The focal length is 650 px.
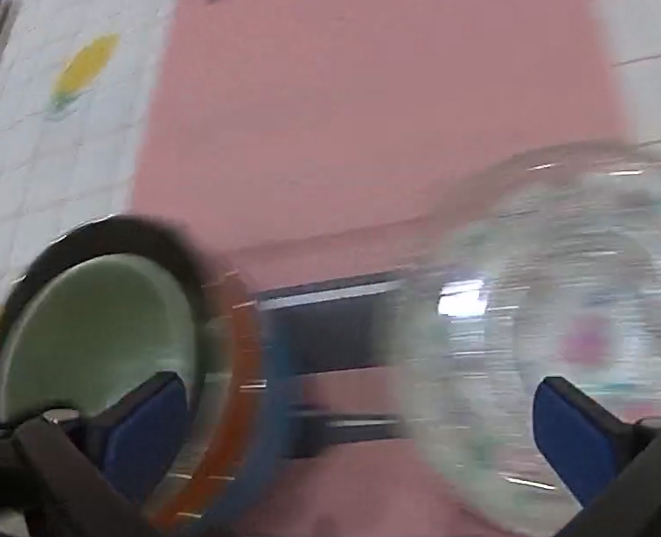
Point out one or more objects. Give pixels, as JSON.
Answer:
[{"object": "glass plates", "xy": [590, 304]}]

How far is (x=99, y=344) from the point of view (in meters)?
0.243

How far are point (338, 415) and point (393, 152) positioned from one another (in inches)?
4.98

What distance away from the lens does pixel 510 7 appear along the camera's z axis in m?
0.314

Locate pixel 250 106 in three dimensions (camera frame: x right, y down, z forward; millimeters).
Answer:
(-46, -93, 367)

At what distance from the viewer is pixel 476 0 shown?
325mm

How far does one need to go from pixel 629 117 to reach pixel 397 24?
0.470 ft

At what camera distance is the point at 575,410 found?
11.2 centimetres

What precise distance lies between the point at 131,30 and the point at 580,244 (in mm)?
375

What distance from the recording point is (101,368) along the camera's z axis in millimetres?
241

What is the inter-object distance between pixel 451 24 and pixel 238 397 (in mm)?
228

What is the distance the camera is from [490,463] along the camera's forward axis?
0.229 metres

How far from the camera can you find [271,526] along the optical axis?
266 millimetres

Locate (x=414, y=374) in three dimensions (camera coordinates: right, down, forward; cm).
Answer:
(3.3, 4.2, 25.4)

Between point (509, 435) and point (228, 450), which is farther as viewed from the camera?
point (509, 435)

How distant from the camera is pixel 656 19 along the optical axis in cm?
27.2

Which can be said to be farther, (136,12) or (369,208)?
(136,12)
